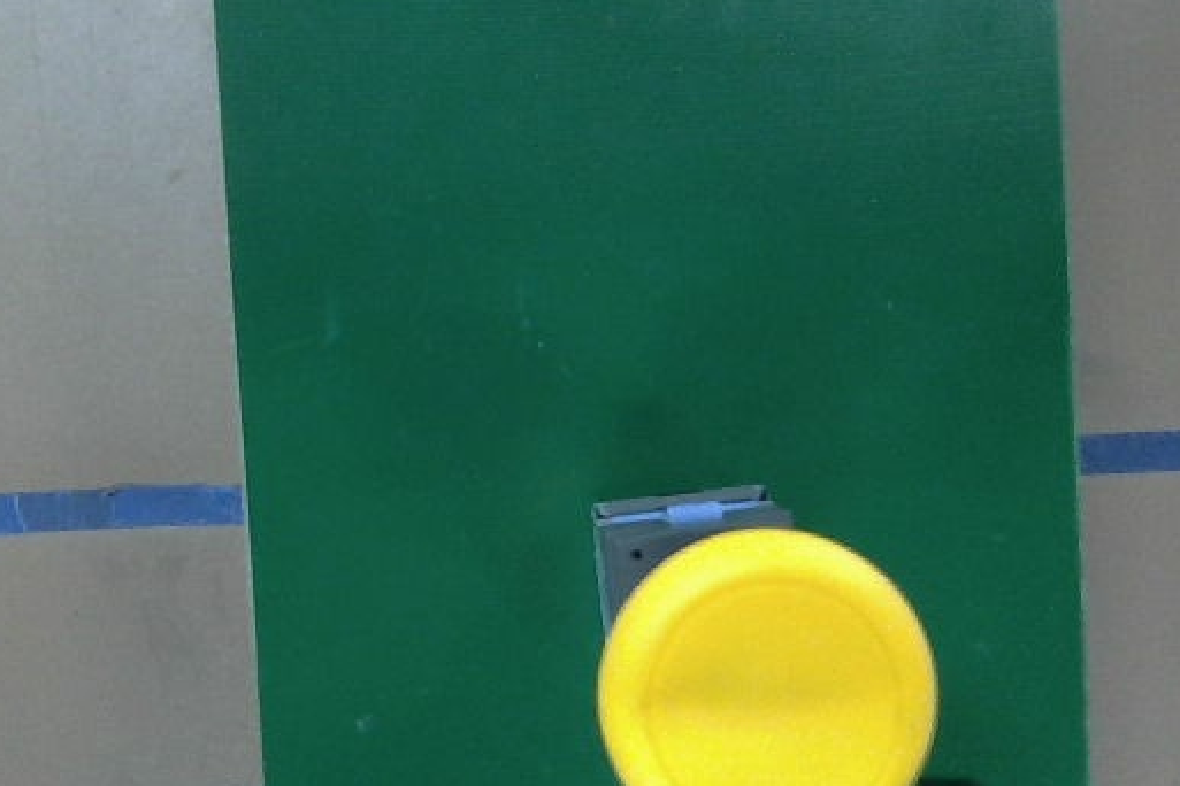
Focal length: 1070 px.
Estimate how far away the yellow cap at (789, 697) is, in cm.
13.4
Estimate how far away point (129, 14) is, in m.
0.261
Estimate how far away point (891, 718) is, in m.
0.131
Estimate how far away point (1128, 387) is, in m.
0.261
